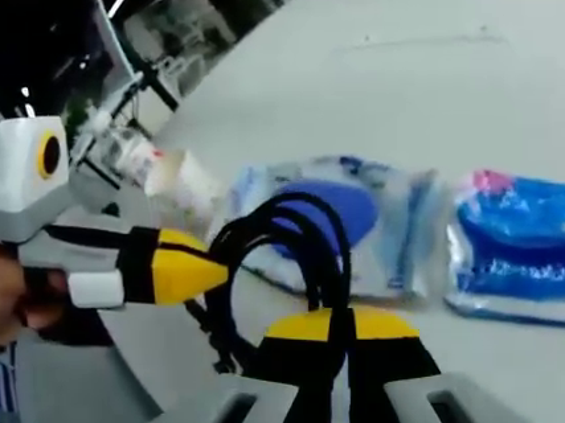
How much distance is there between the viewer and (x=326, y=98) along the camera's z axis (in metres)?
0.345

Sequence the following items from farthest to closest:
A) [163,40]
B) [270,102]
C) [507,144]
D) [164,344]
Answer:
[163,40]
[270,102]
[164,344]
[507,144]

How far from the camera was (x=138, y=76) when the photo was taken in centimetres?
55.6

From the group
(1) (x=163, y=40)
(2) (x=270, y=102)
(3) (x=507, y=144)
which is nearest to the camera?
(3) (x=507, y=144)

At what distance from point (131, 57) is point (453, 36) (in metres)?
0.795

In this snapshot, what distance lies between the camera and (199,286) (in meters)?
0.149

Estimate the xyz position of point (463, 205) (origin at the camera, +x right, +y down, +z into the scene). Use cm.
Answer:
(10.9, -0.2, 14.4)

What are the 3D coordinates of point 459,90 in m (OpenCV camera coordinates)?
(0.186, -0.129, 0.234)

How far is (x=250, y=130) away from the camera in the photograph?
0.398m

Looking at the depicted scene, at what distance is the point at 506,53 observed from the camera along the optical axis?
22.2cm

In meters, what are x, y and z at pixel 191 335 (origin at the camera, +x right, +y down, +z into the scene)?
(-0.097, 0.125, 0.256)

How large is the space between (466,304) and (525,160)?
133mm

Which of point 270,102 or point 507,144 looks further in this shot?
point 270,102

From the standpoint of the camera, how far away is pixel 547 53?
185mm

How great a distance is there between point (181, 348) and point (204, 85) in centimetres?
64.0

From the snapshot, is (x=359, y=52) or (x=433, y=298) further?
(x=359, y=52)

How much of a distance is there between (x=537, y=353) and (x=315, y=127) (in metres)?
0.315

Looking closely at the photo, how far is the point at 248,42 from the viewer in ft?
2.382

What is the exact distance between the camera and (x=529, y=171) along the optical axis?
0.156 metres

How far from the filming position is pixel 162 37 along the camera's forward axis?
391.6 cm

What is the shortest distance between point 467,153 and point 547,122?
95 mm

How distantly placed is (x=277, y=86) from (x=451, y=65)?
0.922ft

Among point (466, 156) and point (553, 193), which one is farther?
point (466, 156)
